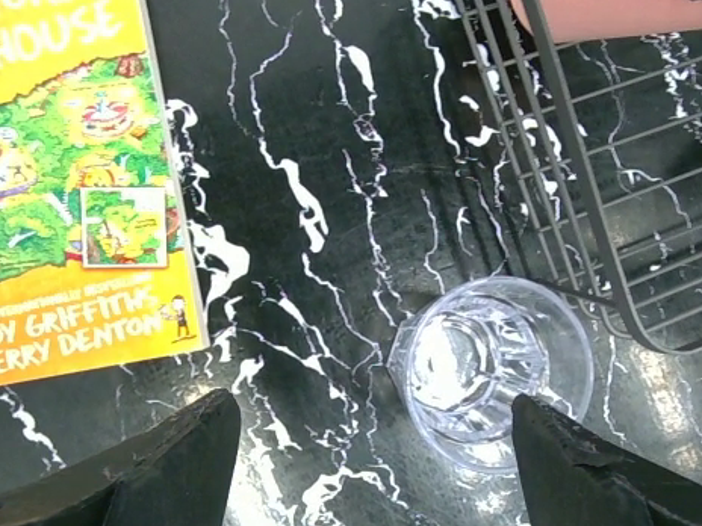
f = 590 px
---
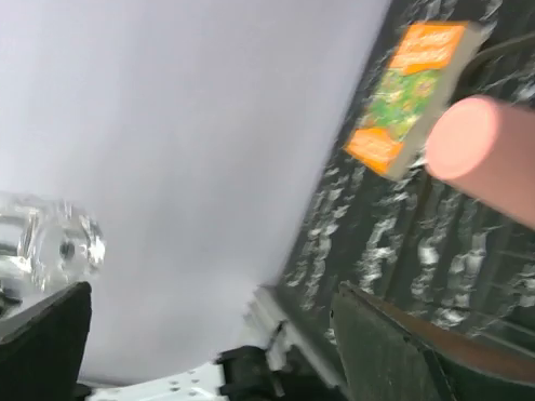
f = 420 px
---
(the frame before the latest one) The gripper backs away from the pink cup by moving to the left.
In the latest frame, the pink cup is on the right.
